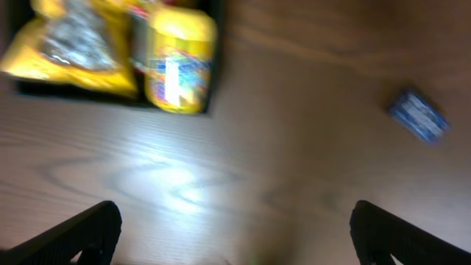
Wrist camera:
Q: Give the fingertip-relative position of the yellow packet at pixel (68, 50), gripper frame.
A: left by 160 mm; up by 48 mm; forward by 167 mm
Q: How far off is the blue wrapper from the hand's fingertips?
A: approx. 331 mm
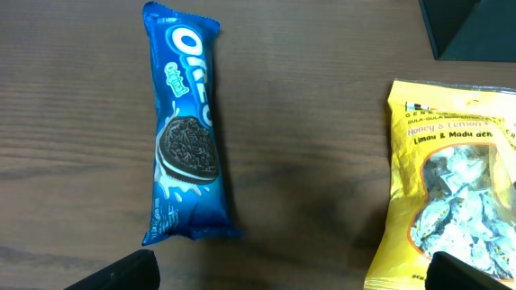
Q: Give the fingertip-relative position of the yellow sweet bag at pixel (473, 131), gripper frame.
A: right by 114 mm; up by 10 mm; forward by 99 mm
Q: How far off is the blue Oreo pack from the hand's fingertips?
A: approx. 88 mm
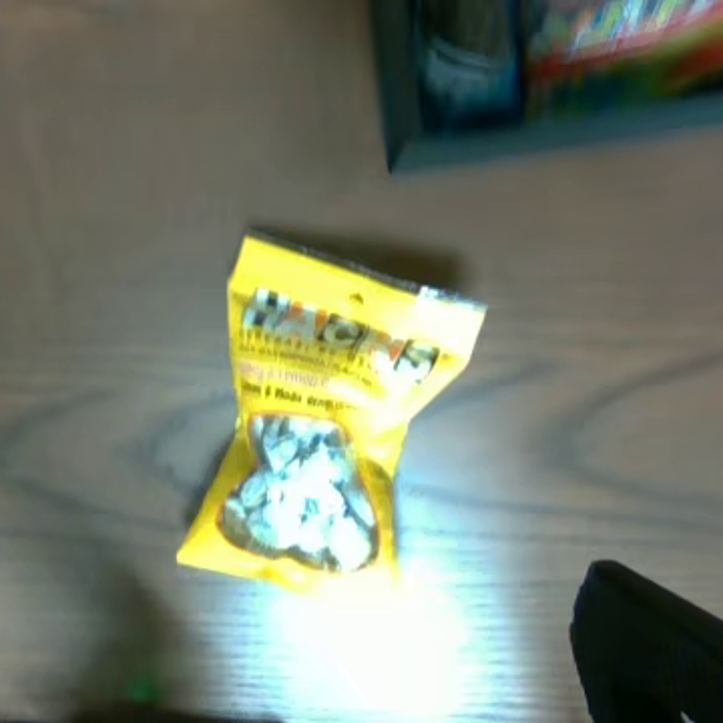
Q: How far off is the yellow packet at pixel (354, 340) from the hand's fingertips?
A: approx. 197 mm
